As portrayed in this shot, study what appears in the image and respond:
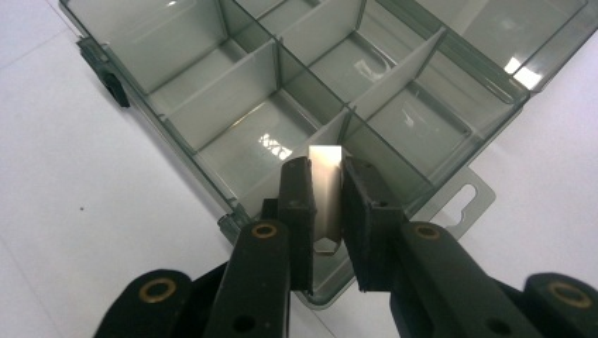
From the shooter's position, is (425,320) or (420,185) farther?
(420,185)

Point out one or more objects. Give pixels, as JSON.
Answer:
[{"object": "small clear divider", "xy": [325, 185]}]

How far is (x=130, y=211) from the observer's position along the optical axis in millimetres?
158

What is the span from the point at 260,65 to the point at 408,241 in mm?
112

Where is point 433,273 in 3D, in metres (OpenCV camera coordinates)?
(0.025, 0.019, 0.056)

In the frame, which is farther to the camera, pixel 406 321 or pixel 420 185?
pixel 420 185

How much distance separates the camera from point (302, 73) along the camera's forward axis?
142 mm

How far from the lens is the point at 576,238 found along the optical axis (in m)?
0.15

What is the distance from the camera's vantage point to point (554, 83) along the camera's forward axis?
7.16 inches

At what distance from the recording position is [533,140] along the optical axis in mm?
171

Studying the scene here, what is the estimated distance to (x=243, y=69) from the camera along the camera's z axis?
140 mm

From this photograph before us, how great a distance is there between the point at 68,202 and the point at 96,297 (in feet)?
0.17

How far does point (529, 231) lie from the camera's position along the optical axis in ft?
0.51

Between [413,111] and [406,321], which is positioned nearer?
[406,321]

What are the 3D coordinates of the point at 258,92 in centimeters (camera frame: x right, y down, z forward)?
(-2.1, -4.1, 16.5)

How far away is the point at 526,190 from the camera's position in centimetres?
16.2

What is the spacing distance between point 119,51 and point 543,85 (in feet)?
0.77
